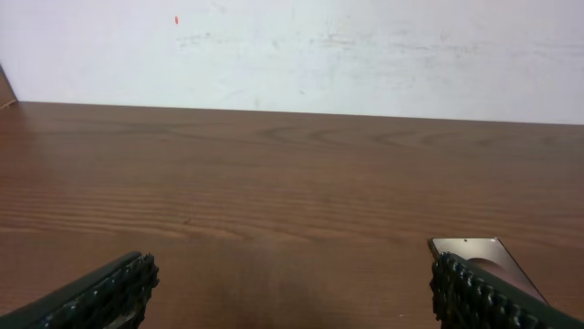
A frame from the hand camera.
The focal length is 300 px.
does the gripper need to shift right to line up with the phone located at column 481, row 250 Yes
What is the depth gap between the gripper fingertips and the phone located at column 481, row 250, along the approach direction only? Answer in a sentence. Ignoring sideways offset, the phone located at column 481, row 250 is ahead of the fingertips along the approach axis by 6.8 inches.
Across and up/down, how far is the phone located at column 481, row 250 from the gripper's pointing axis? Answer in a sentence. Aligning the claw with the phone located at column 481, row 250 in the gripper's own frame takes 7.9 inches to the right and 5.8 inches down.
